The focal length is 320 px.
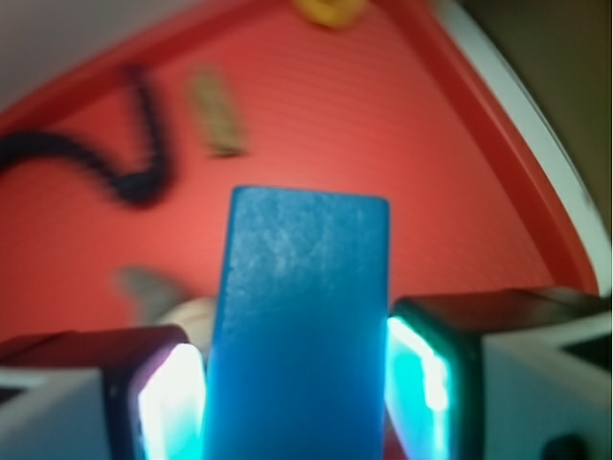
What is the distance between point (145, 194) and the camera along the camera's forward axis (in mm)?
211

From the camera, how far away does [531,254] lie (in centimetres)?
20.2

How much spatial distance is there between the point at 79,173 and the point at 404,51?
25.1 centimetres

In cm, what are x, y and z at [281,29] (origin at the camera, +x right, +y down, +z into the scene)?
(-0.7, -15.3, 22.9)

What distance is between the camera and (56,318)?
20.1 cm

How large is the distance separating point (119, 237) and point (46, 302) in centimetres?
6.7

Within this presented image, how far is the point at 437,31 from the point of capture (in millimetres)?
213

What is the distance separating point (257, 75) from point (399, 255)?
0.161 meters

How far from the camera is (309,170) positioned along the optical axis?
0.214 meters

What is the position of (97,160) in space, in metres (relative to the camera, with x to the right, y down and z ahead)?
(-0.134, -0.051, 0.212)

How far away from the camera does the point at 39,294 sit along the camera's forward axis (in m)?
0.204

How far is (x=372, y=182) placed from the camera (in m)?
0.211

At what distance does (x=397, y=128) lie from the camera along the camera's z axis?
21.6 cm

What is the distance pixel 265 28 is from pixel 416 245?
0.192m

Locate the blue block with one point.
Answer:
(301,325)
